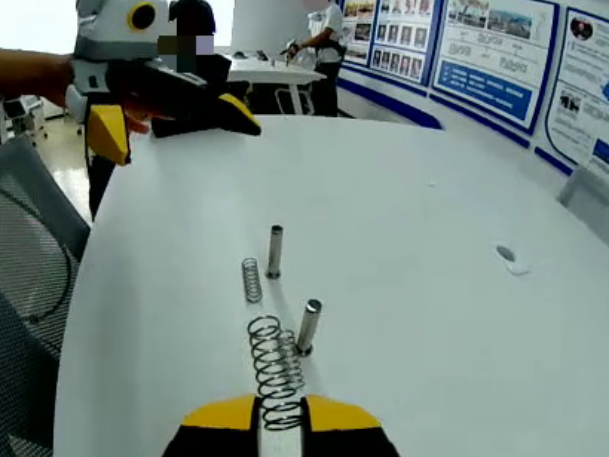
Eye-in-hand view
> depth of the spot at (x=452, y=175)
Its depth is about 694mm.
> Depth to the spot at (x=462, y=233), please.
466mm from the camera.
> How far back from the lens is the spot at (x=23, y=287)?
Close to 237mm.
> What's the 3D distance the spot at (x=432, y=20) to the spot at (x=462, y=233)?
Roughly 2999mm in a straight line.
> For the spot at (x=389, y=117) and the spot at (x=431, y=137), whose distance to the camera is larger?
Probably the spot at (x=389, y=117).
